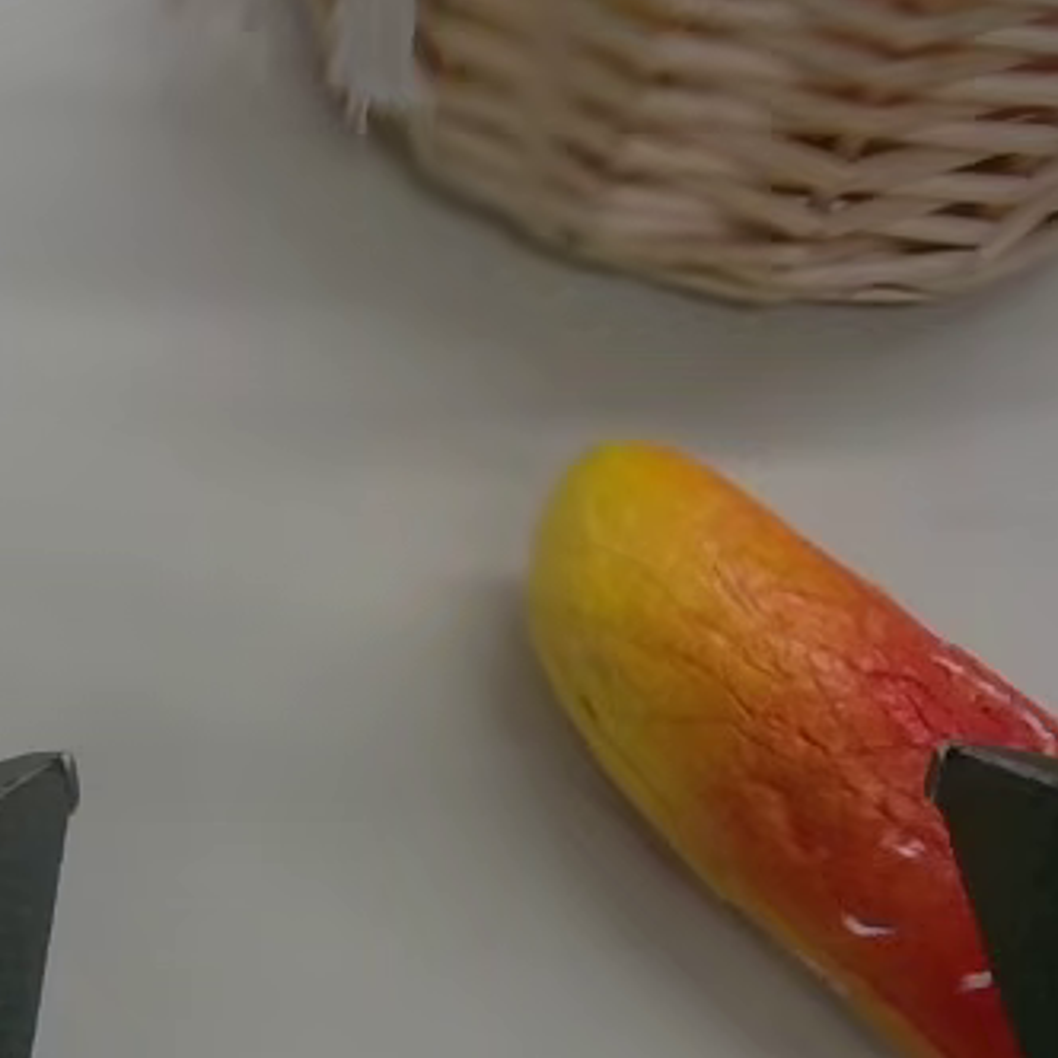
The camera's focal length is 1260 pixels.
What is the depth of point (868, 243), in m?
0.22
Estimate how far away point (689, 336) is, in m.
0.24
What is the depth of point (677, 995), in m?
0.17
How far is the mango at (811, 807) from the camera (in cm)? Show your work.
True size ≈ 4.7 cm
Edges: (731, 906), (947, 642)
Apparent size = √((947 - 731)² + (906 - 642)²) = 341 px
Depth = focal length × true size / apparent size = 1260 × 4.7 / 341 = 17.4 cm
